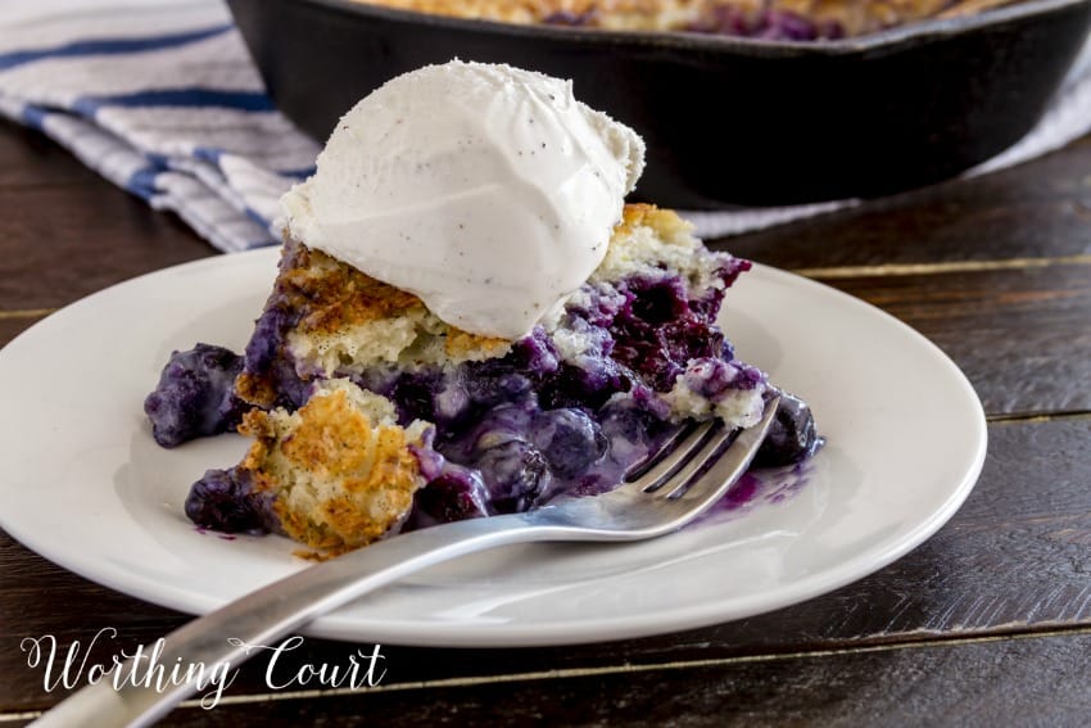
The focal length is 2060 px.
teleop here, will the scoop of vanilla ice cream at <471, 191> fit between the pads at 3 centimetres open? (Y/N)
N

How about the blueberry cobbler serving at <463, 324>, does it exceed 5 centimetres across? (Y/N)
Y

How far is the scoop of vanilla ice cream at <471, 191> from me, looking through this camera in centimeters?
38.8

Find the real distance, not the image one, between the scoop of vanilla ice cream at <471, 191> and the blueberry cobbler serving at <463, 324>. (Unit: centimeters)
2.7

